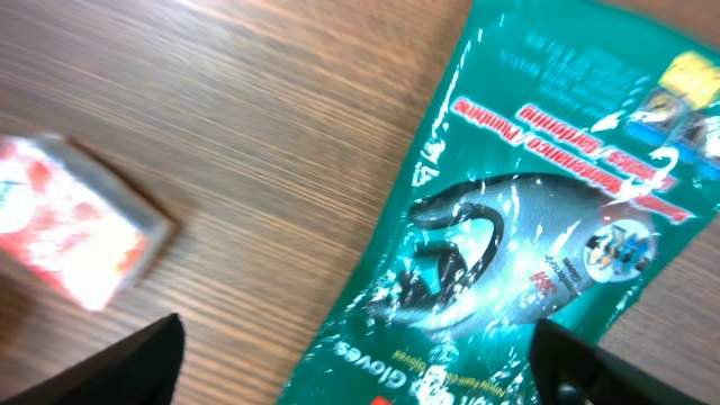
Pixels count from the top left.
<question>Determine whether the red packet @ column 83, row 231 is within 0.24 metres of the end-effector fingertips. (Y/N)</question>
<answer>Y</answer>
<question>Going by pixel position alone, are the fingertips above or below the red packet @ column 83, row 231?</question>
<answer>below</answer>
